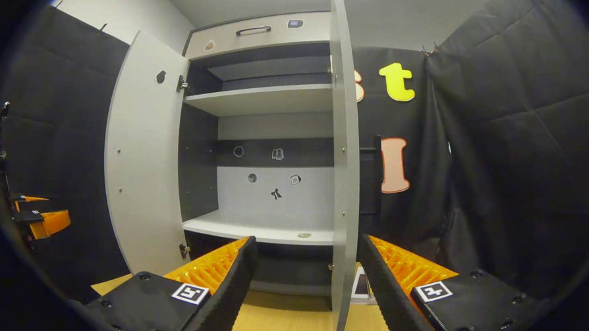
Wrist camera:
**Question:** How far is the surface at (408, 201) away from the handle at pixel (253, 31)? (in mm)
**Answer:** 1179

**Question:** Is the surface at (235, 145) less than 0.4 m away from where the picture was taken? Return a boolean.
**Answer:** False

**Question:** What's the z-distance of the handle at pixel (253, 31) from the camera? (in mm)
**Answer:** 561

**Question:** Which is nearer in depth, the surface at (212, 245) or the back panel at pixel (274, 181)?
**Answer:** surface at (212, 245)

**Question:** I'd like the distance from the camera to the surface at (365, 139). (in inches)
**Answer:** 41.1

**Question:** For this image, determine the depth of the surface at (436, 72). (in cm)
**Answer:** 92.3

